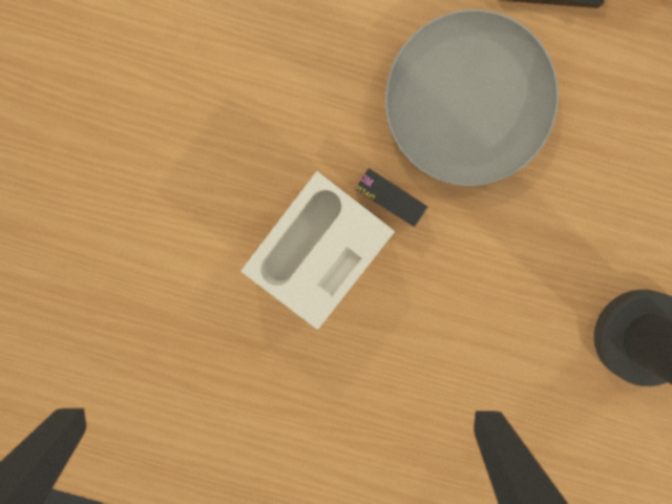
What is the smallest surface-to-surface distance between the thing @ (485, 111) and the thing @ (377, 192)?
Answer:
About 24 millimeters
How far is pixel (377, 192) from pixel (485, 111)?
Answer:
About 129 millimeters
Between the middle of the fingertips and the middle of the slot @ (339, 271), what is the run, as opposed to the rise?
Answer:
About 17 millimeters
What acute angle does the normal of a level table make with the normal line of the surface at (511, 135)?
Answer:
About 0°
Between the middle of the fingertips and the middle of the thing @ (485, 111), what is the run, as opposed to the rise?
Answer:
About 188 millimeters
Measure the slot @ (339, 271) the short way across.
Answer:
About 17 millimeters
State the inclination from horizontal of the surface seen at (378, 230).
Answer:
About 0°
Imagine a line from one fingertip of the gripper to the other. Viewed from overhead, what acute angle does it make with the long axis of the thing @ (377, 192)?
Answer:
About 32°
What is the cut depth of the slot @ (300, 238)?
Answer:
About 31 millimeters
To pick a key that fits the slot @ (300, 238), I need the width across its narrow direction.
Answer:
About 28 millimeters
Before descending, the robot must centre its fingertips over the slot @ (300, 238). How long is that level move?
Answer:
About 26 millimeters
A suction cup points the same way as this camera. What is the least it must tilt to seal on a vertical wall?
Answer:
About 84°
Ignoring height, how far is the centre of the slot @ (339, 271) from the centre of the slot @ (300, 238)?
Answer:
About 43 millimeters
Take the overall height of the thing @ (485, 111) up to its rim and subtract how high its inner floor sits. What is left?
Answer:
About 19 millimeters
